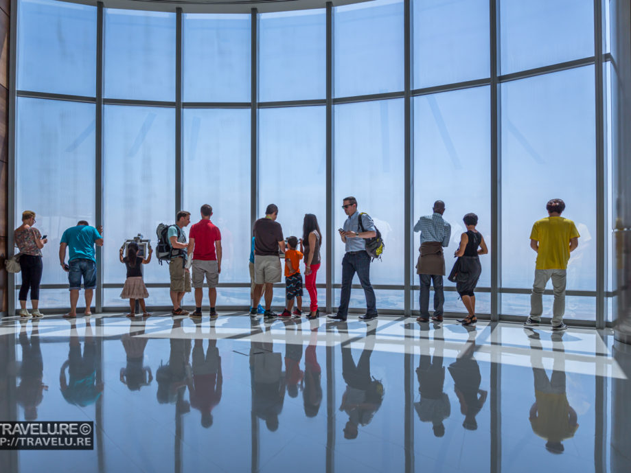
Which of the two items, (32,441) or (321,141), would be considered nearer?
(32,441)

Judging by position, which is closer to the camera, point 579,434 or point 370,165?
point 579,434

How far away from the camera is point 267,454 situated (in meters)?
1.89

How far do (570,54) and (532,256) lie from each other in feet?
8.94

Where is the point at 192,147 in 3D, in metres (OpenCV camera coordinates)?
(-2.09, -1.52, 7.61)

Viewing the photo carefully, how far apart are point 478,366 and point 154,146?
241 inches

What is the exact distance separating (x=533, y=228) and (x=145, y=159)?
597 centimetres

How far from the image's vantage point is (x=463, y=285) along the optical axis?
6164mm

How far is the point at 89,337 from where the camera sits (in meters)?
4.85

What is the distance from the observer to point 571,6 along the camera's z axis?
6.10 meters

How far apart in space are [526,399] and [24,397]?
2974 millimetres

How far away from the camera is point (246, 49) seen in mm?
7732

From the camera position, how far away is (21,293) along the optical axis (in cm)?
648

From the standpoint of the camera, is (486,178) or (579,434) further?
(486,178)

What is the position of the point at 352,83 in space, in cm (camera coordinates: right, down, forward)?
(61, -253, 747)

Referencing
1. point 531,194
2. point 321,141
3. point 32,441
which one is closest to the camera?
point 32,441

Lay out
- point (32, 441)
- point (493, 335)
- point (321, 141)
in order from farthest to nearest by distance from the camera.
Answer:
point (321, 141), point (493, 335), point (32, 441)

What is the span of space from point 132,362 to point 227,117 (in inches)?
200

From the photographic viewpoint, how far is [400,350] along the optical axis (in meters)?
4.22

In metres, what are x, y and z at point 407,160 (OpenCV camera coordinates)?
(1.42, -1.18, 7.05)

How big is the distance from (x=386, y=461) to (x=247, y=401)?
102cm

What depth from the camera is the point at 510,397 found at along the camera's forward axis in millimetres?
2757

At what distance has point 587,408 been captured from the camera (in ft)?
8.50
